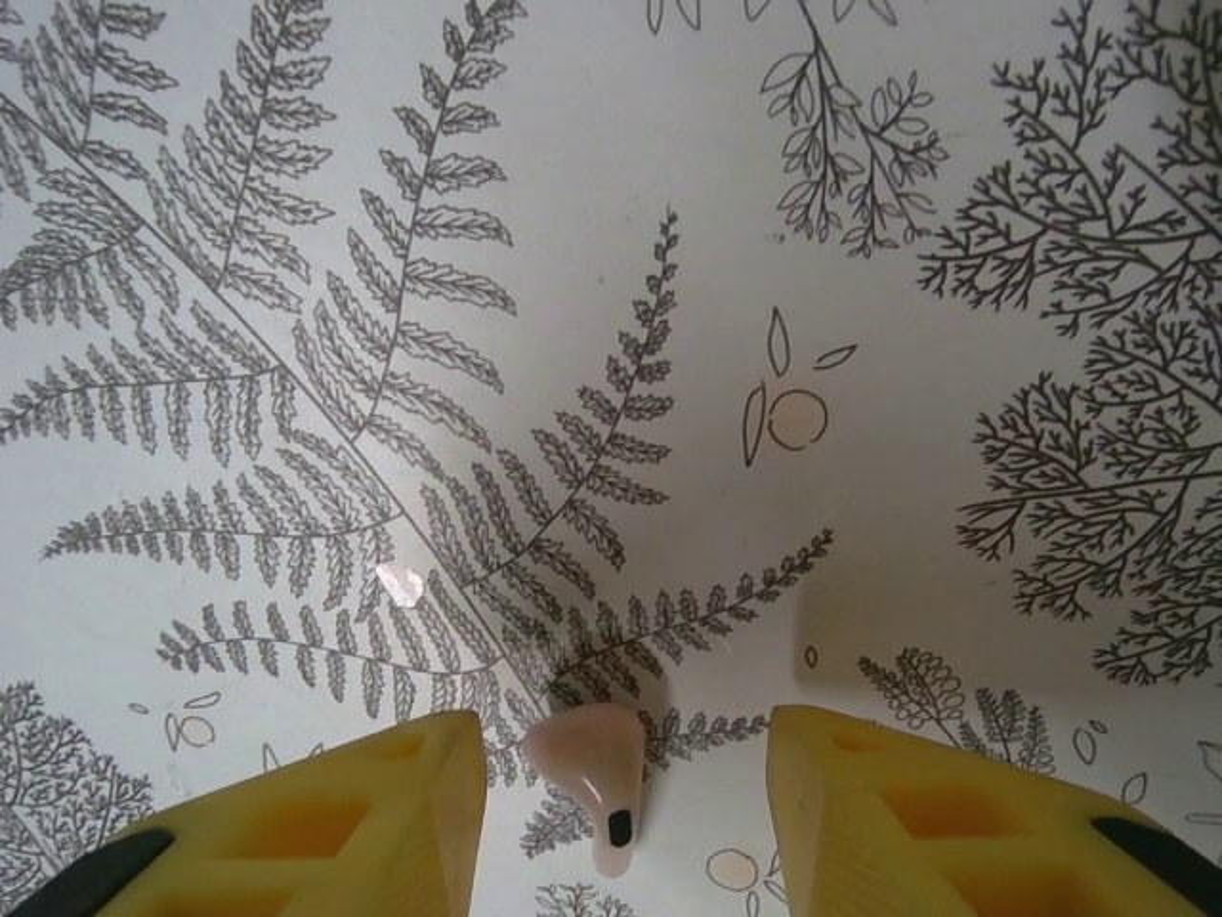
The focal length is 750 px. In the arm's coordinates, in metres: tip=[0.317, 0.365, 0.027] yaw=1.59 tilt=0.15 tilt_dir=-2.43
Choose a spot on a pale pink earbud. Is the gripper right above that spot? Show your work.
Pale pink earbud: at (592, 757)
Spot straight below the gripper: (633, 682)
Gap right in the image ≈ -0.004 m
Gap up in the image ≈ -0.007 m
Image right, in the arm's axes = (cos(yaw), sin(yaw)) = (cos(1.59), sin(1.59)) = (-0.019, 1.000)
Image up, in the arm's axes = (-sin(yaw), cos(yaw)) = (-1.000, -0.019)
Move = gap right · image right + gap up · image up = -0.004 · (-0.019, 1.000) + (-0.007) · (-1.000, -0.019) = (0.007, -0.004) m
Target = tip + move = (0.317, 0.365) + (0.007, -0.004) = (0.324, 0.361) m
Length of the move = √(0.007² + (-0.004)²) = 0.008 m
Lined up (within 0.02 m)? 0.008 < 0.02, so yes
